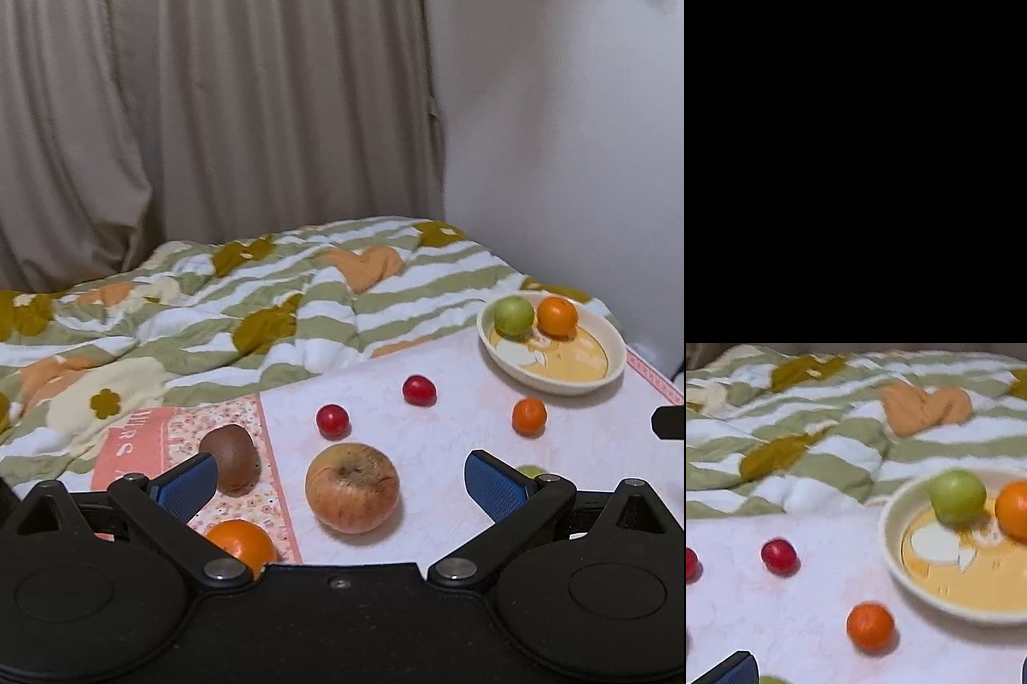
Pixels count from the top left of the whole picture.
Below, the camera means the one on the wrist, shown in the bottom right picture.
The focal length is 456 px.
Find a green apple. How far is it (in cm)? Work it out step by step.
Position in the image: (958, 497)
Opposite edges: (933, 508), (987, 491)
Size in pixels = √((987 − 933)² + (508 − 491)²) = 57 px
Actual size ≈ 5.3 cm
Depth = focal length × actual size / size in pixels = 456 × 5.3 / 57 = 42.4 cm
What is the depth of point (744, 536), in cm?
44.6
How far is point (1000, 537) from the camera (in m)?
0.420
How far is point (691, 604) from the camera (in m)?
0.383
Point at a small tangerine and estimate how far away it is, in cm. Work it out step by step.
Position in the image: (872, 626)
Opposite edges: (870, 602), (870, 651)
Size in pixels = 651 − 602 = 49 px
Actual size ≈ 3.7 cm
Depth = focal length × actual size / size in pixels = 456 × 3.7 / 49 = 34.4 cm
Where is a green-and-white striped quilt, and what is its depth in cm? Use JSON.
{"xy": [772, 444], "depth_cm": 88.5}
